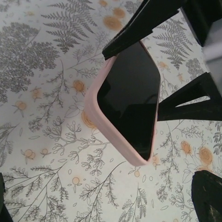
> Give me the depth of the pink phone case located at (94, 116). No need to be exact. Reply in plain English.
The camera is 13 cm from the pink phone case located at (94, 116).
> what correction lines the end effector up with the pink phone case located at (94, 116)? horizontal and vertical
No need to be exact. Reply in plain English.
0 cm left and 1 cm up, then it's aligned.
